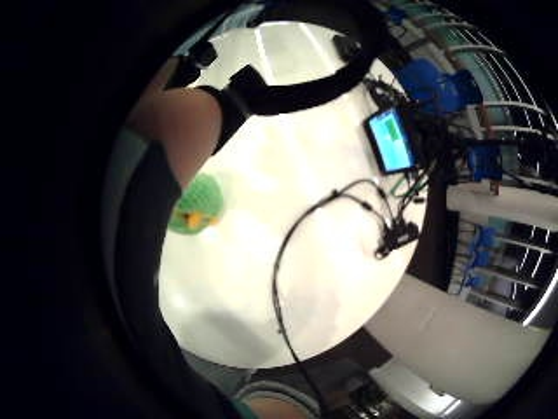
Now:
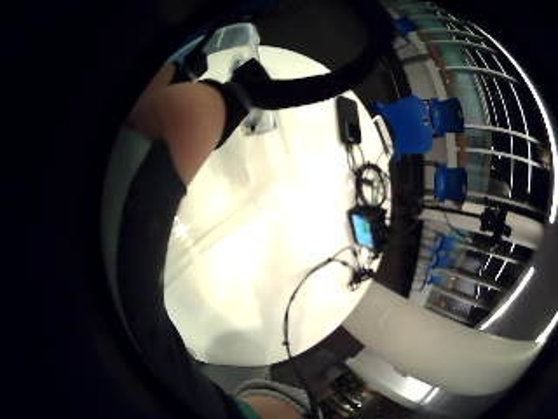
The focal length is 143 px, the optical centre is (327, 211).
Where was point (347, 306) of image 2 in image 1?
[372, 286]
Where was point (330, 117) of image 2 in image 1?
[326, 45]
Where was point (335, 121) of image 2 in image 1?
[332, 48]
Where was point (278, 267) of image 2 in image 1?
[247, 174]
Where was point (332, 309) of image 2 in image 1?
[344, 287]
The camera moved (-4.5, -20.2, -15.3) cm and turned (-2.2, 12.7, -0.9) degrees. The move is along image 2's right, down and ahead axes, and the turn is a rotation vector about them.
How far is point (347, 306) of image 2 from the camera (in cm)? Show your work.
In image 1: (372, 286)
Lens distortion: too large to triangulate
Depth by eye ≈ 47.2 cm
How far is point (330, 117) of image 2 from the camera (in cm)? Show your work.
In image 1: (326, 45)
Lens distortion: too large to triangulate
Depth by eye ≈ 33.5 cm
